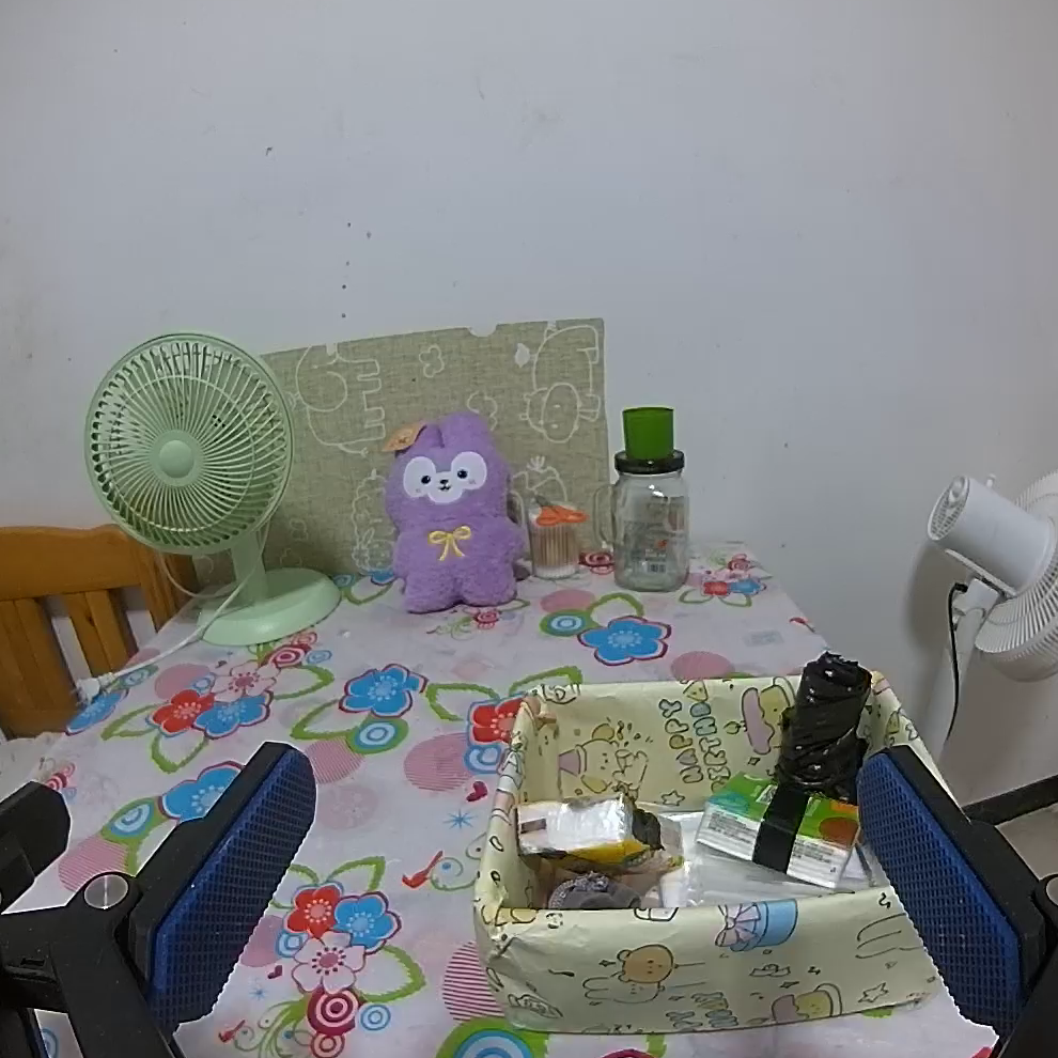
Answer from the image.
Question: Would lifting the white floor fan straight up in the picture leave it on the left side of the image?
Answer: no

Question: To decrease the gap between the white floor fan and the purple plush by moving only the white floor fan, do I sweep it left or right in the image?
Answer: left

